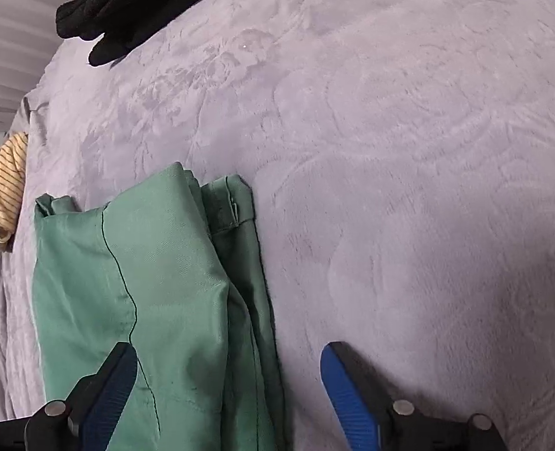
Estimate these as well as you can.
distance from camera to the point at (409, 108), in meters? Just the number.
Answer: 0.106
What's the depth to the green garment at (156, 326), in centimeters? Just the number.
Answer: 14.0
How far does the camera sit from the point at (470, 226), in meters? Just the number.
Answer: 0.087
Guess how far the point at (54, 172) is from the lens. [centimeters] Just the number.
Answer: 41.1
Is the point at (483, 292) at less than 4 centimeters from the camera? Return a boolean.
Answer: False
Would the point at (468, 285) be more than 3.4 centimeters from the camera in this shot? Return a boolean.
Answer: True
